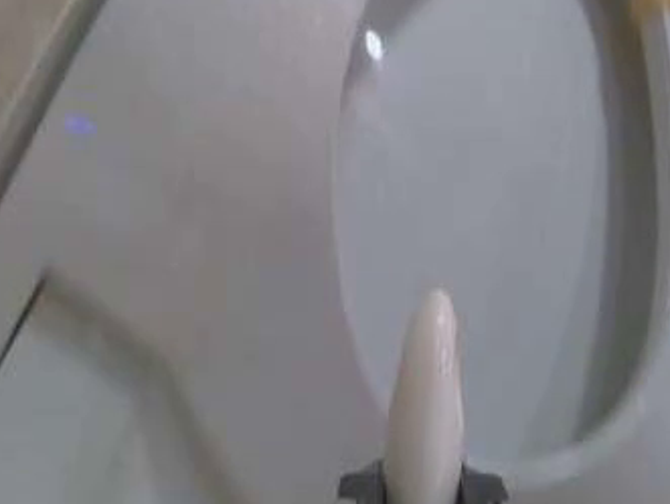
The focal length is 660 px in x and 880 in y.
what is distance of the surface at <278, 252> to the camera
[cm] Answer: approximately 28.2 cm
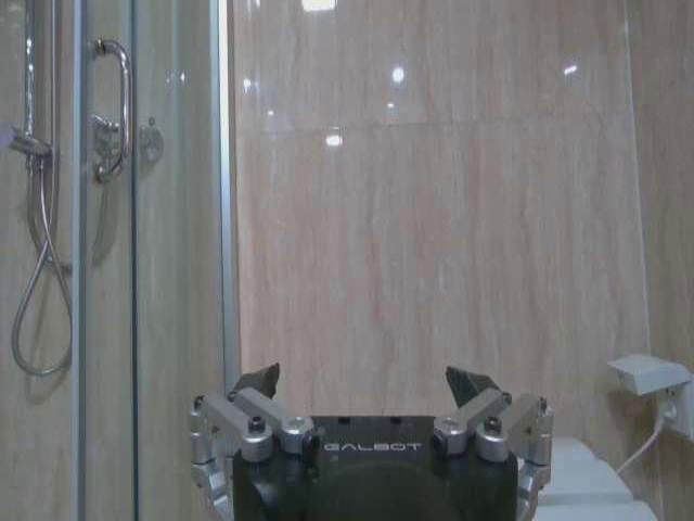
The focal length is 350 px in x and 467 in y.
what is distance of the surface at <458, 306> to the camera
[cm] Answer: approximately 90.3 cm
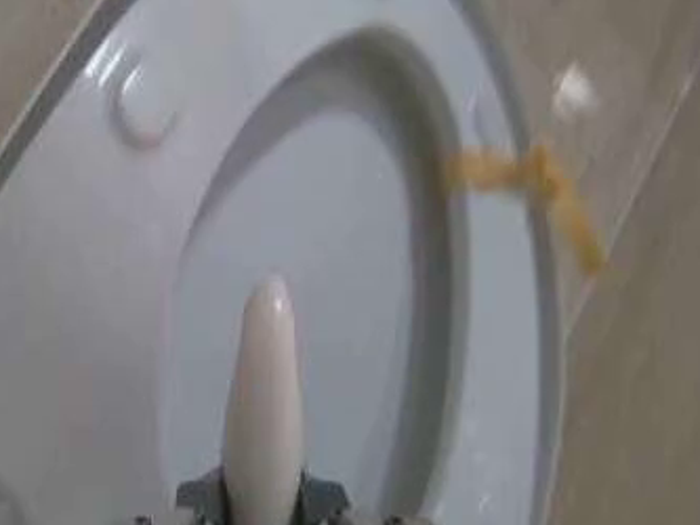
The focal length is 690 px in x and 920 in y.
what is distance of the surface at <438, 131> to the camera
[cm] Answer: approximately 53.0 cm
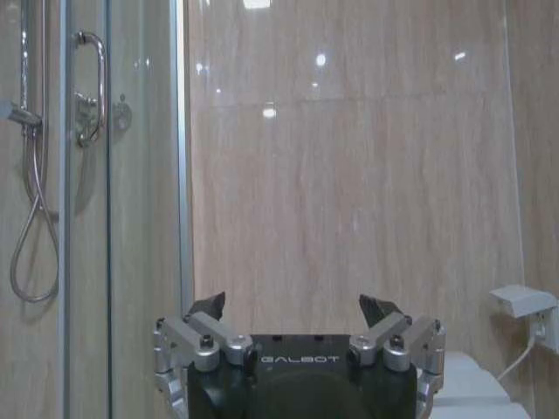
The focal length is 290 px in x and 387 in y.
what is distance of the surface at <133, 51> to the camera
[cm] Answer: approximately 65.1 cm
